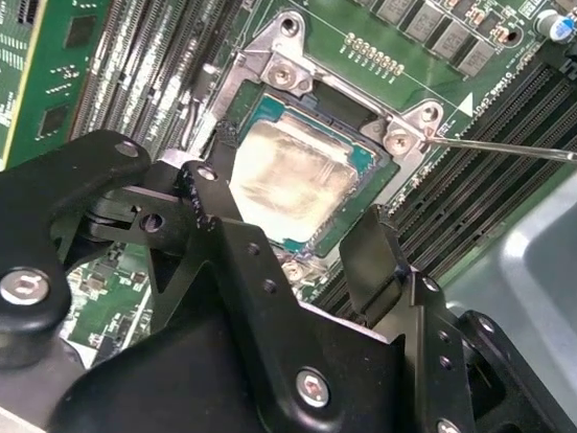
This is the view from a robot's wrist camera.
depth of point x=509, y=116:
14 centimetres
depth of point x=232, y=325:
7 centimetres
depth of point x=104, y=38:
12 centimetres
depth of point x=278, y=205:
16 centimetres
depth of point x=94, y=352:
22 centimetres
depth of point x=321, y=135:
14 centimetres
